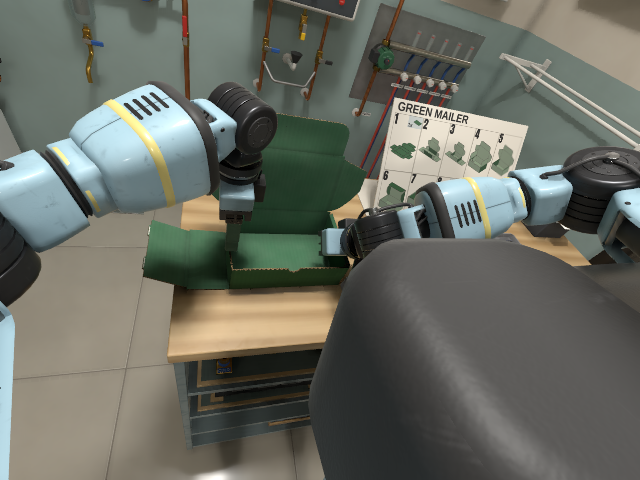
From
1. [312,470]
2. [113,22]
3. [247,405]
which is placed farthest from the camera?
[113,22]

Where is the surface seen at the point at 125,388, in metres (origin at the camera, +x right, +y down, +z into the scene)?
(-0.719, 0.549, 1.158)

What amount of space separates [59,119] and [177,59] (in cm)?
69.7

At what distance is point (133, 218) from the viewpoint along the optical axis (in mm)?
1673

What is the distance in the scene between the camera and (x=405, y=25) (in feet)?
5.208

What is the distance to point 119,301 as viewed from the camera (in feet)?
4.470

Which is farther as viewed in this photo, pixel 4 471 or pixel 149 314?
pixel 149 314

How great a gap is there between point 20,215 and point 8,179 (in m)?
0.028

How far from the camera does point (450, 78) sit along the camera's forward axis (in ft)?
6.085

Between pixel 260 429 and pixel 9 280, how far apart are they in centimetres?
112.2

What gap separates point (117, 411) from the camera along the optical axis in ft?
3.630

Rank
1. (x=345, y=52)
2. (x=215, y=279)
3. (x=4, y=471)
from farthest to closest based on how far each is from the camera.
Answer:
(x=345, y=52) > (x=215, y=279) > (x=4, y=471)

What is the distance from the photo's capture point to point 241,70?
1.595m

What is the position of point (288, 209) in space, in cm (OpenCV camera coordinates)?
(-6.6, -6.4, 65.5)

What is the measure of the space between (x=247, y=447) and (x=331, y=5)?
1.719 m

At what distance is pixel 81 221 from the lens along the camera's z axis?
0.286 m

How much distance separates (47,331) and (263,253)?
1142 millimetres

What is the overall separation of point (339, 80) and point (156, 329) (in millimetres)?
1550

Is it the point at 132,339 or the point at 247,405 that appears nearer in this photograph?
the point at 247,405

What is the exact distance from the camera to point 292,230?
69.9cm

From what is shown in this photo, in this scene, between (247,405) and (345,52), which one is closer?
(247,405)

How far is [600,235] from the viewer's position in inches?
16.39

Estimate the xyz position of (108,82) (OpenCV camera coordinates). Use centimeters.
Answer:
(-102.3, -76.2, 151.5)
